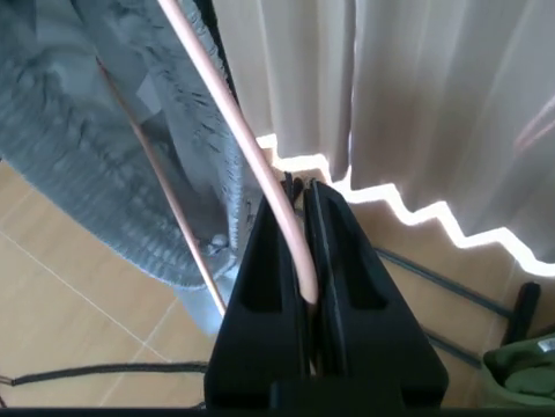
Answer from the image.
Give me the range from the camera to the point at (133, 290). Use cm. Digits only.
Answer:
117.1
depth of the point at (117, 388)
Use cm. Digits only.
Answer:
104.7
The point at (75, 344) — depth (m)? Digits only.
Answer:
1.124
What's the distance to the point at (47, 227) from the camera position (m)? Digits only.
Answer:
1.318
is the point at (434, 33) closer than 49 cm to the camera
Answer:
no
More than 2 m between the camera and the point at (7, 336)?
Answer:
no
